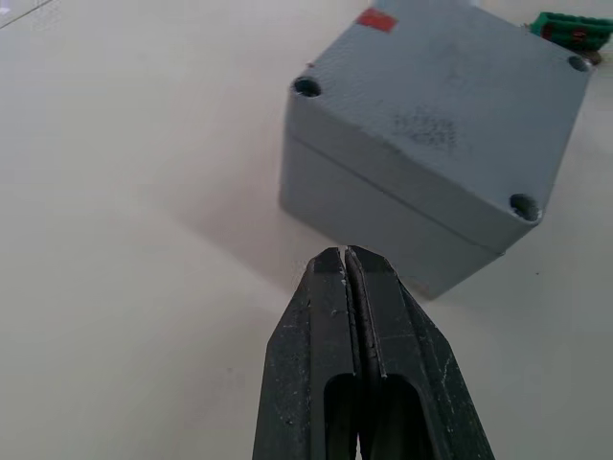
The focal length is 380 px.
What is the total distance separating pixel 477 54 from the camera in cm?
12.6

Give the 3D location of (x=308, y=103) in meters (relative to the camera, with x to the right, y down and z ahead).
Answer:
(0.000, -0.035, 0.106)

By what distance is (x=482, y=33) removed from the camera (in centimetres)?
13.3

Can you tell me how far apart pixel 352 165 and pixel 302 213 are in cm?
3.9

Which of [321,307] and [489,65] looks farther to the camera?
[489,65]

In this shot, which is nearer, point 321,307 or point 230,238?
point 321,307

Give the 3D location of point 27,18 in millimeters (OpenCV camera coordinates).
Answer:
(-155, -117, 206)

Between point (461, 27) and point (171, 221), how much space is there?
13.2cm

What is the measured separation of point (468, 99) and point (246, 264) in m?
0.097

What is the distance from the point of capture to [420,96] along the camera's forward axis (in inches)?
4.43

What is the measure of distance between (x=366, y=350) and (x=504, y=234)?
0.065 meters

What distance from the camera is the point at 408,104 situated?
110mm

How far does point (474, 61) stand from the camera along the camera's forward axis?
0.407 feet

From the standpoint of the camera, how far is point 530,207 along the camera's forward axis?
3.96 inches

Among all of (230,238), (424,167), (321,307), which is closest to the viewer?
(321,307)

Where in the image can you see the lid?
(449,96)

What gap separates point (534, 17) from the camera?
23.9cm

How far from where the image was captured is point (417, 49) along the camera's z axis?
12.3cm
